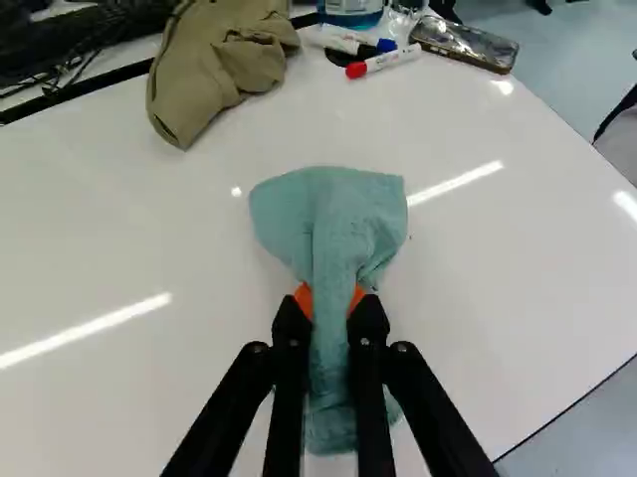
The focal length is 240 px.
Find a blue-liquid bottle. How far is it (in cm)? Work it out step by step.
Pixel: (350, 14)
Endpoints: (318, 14), (381, 14)
Size in pixels = 381 - 318 = 63 px
Real size: about 10.2 cm
Distance = focal length * real size / size in pixels = 240 * 10.2 / 63 = 38.9 cm
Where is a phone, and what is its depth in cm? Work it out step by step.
Pixel: (481, 49)
Endpoints: (414, 28), (515, 59)
Size in pixels = sqrt((515 - 414)^2 + (59 - 28)^2) = 106 px
Real size: about 16.1 cm
Distance = focal length * real size / size in pixels = 240 * 16.1 / 106 = 36.5 cm
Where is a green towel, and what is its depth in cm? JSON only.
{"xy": [332, 223], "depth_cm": 14.3}
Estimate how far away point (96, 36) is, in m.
0.350
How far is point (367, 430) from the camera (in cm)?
8.7
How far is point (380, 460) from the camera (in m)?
0.078
